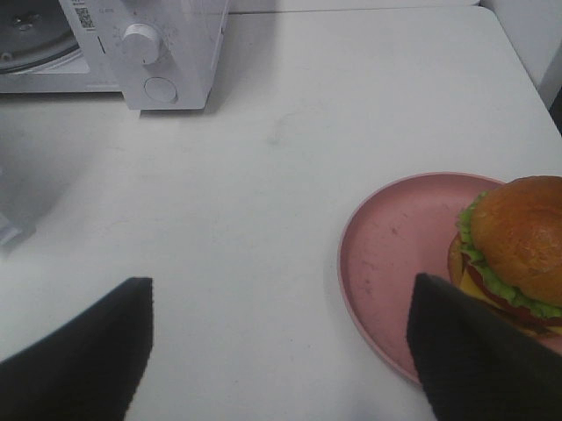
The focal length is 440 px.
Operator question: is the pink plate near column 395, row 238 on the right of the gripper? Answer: Yes.
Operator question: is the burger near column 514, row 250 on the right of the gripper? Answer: Yes.
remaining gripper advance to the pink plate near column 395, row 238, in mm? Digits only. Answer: 252
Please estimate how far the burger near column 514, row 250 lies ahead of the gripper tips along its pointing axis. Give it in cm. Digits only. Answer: 13.4
